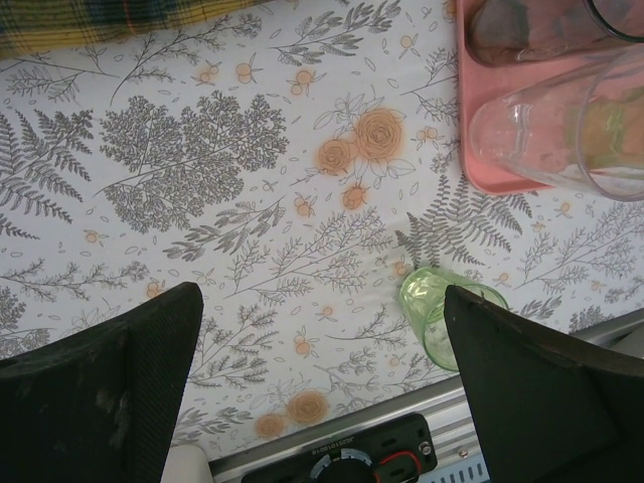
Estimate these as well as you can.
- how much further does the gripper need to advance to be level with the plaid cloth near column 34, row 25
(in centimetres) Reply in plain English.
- Along the tool axis, the plaid cloth near column 34, row 25 sits beyond the tool tip by 18.8 centimetres.
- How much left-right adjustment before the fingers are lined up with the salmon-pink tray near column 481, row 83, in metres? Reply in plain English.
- The off-center distance of the salmon-pink tray near column 481, row 83 from the gripper centerline is 0.135 metres to the right.
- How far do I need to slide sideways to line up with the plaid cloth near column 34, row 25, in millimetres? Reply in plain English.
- The TCP must translate sideways to align with the plaid cloth near column 34, row 25, by 189 millimetres to the left.
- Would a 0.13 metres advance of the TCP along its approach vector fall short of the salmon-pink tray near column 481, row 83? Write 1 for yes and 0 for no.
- 1
